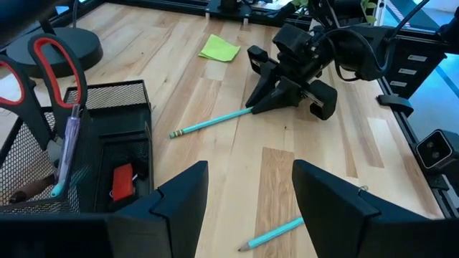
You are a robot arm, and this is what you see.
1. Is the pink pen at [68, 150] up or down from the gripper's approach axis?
down
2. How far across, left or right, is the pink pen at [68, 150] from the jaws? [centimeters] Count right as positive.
-14.7
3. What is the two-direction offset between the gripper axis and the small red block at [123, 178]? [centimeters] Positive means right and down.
[-13.4, 8.7]
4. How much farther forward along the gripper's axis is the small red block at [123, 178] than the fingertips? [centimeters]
13.4
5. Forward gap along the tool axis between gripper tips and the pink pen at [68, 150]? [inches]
3.1
